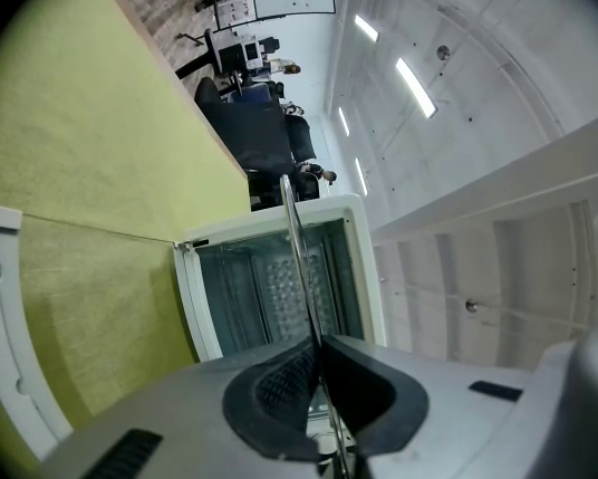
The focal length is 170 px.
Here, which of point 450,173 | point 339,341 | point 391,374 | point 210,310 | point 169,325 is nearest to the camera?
point 391,374

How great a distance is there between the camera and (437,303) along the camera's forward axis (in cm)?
282.1

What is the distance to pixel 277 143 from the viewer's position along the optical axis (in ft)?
3.228

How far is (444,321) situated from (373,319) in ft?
13.722

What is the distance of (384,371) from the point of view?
53mm

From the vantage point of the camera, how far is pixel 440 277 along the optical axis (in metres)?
2.764

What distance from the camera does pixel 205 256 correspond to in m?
0.262

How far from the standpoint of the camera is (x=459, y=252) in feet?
7.417

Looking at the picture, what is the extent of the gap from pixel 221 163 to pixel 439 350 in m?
4.976

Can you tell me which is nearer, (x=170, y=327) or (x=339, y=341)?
(x=339, y=341)

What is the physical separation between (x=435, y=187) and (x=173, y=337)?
3.765 metres

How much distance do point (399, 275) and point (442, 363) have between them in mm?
4925

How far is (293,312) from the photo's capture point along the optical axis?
0.443m

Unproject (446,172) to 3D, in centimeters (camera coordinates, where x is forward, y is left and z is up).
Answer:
(221.4, -250.9, 122.4)

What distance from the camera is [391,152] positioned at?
3594 millimetres

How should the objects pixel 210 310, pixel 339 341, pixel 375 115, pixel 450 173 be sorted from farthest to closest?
pixel 375 115 → pixel 450 173 → pixel 210 310 → pixel 339 341

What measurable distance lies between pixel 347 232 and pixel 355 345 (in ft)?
0.503

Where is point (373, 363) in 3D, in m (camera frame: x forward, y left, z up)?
(0.060, -0.032, -0.055)

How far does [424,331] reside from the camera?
10.511 ft

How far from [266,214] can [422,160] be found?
3.832 m

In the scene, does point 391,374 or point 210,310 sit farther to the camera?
point 210,310

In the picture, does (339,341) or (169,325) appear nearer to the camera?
(339,341)

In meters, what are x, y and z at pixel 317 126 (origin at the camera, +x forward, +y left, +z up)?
(5.170, -0.550, 3.819)
